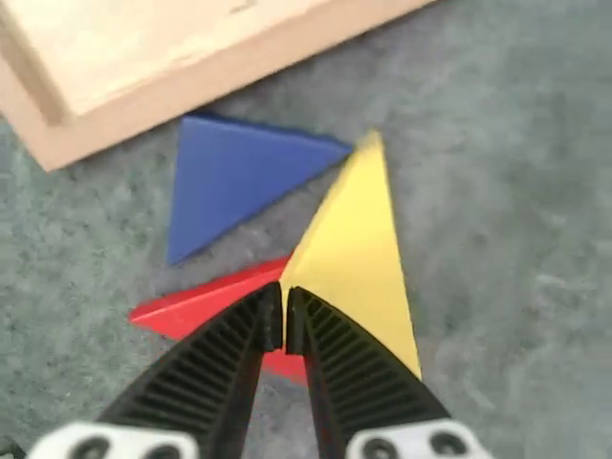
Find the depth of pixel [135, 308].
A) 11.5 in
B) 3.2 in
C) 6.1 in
C)
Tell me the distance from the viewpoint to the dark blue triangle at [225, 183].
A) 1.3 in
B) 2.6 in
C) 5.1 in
C)
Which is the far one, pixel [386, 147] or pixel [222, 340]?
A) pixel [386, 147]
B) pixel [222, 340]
A)
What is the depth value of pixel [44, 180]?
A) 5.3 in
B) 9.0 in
A)
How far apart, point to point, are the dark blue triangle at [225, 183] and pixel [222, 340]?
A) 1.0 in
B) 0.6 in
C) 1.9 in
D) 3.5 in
C)
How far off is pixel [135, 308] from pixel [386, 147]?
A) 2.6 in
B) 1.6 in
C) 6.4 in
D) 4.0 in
D)
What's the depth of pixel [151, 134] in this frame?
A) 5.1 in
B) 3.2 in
A)
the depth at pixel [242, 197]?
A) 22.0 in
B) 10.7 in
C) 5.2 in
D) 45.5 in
C)
